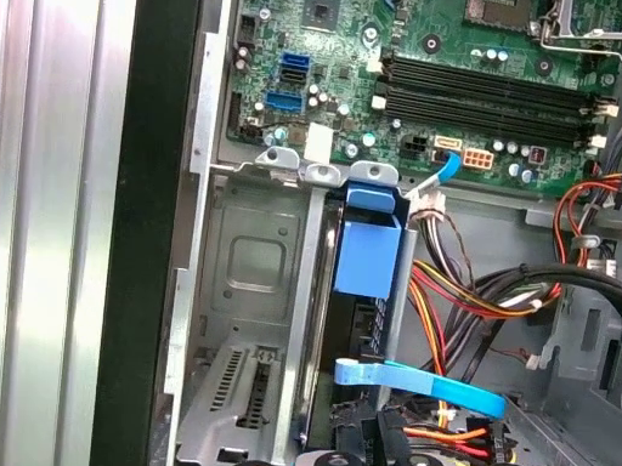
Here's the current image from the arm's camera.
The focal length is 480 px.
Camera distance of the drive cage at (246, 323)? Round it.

Measured from the camera, the drive cage at (246, 323) is 0.33 metres away.

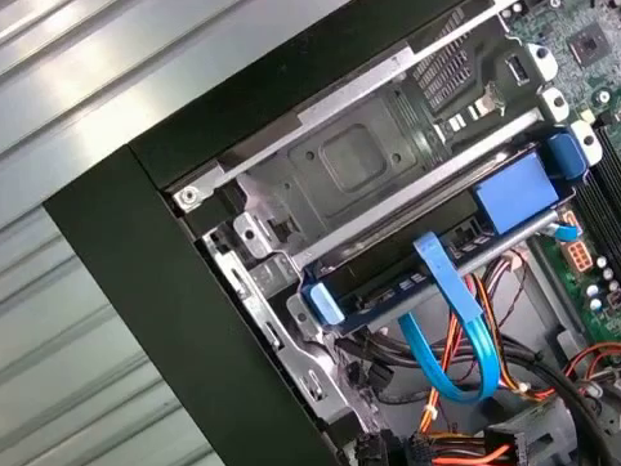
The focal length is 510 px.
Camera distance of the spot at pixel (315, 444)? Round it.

Measured from the camera, the spot at pixel (315, 444) is 0.18 metres away.

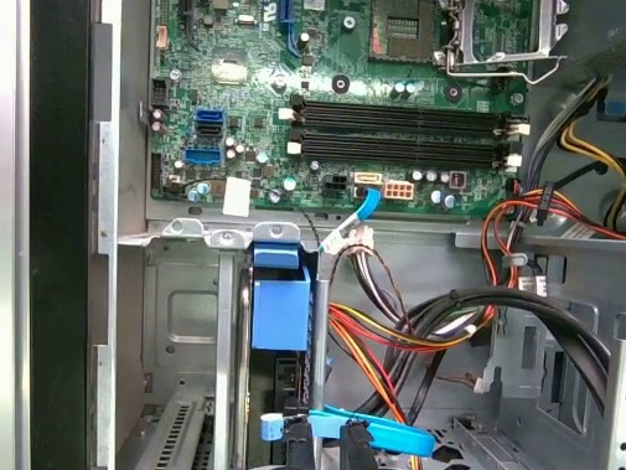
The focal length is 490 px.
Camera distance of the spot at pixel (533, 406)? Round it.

Measured from the camera, the spot at pixel (533, 406) is 0.31 metres away.

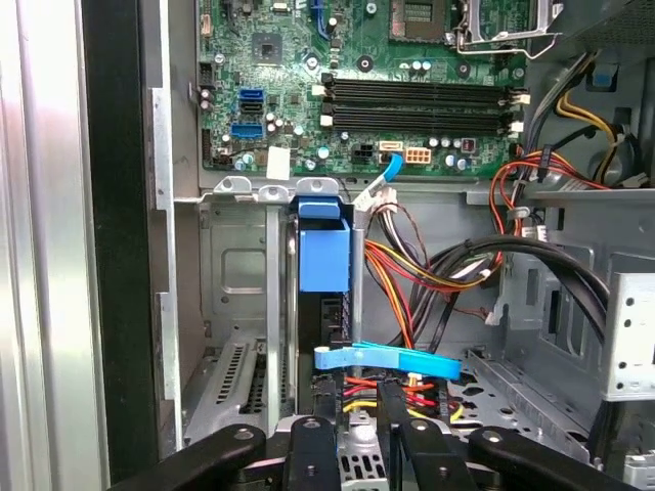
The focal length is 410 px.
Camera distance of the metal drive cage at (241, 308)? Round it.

Measured from the camera, the metal drive cage at (241, 308) is 0.33 metres away.

